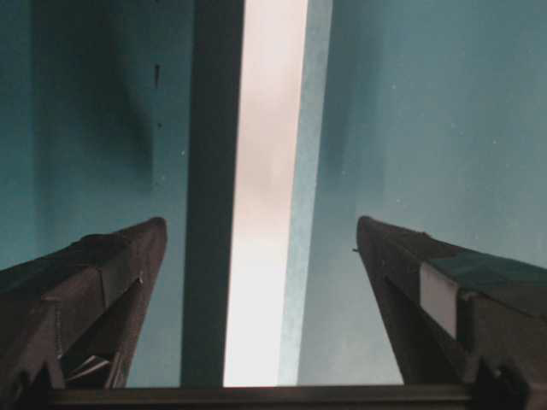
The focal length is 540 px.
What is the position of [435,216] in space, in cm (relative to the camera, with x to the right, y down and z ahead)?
(6.1, 0.5, 19.2)

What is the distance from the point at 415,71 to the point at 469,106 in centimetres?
2.2

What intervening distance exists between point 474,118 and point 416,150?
0.073 feet

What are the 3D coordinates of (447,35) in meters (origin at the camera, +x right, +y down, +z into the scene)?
(0.060, -0.055, 0.178)

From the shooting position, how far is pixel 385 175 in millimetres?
188

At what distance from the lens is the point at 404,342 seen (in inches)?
5.20

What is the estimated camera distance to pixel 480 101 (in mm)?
183

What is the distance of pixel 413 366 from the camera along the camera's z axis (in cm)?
12.6

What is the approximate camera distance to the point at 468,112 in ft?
0.604

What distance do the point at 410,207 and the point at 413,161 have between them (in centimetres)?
1.7

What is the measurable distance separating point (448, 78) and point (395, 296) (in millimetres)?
82

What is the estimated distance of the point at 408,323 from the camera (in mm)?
134

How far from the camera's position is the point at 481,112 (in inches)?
7.25

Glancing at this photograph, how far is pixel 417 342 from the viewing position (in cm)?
12.9

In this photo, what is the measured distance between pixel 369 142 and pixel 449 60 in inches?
1.48

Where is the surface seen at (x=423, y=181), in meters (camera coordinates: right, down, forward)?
(0.056, -0.007, 0.189)

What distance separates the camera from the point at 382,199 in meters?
0.190
